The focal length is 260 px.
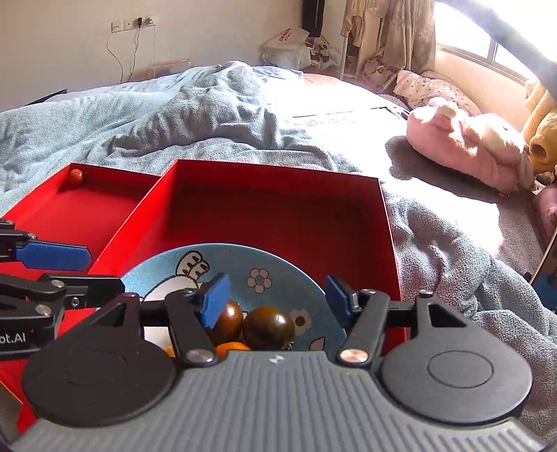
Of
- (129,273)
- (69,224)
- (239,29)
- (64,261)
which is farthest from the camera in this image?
(239,29)

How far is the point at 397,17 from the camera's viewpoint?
1.401 m

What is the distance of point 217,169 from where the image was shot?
0.932 ft

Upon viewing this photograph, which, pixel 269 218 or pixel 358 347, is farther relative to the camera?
pixel 269 218

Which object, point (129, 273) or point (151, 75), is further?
point (151, 75)

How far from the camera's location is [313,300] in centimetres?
19.7

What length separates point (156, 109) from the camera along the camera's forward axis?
0.572 m

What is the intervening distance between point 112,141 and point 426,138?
0.700 meters

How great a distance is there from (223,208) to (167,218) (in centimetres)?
6.5

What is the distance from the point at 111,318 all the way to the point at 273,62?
2.281 meters

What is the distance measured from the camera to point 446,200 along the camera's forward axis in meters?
0.448

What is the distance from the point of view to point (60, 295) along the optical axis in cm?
8.1

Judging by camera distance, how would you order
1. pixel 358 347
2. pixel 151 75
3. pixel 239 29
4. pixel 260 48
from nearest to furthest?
pixel 358 347, pixel 151 75, pixel 239 29, pixel 260 48

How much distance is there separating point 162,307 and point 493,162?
0.707 m

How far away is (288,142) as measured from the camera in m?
0.439

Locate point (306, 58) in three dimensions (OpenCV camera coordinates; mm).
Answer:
(245, -1341, 1876)

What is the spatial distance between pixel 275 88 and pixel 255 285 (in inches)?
32.13

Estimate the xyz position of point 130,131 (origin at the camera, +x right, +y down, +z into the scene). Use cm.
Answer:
(-28.8, -17.1, 43.2)

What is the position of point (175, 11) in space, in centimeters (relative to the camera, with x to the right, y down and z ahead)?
(-75.6, -152.6, 135.5)

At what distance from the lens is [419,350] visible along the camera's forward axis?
54 mm

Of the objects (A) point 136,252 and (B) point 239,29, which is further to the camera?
(B) point 239,29

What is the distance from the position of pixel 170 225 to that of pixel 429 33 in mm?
2119

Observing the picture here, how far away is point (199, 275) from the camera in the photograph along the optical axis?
22.6 cm
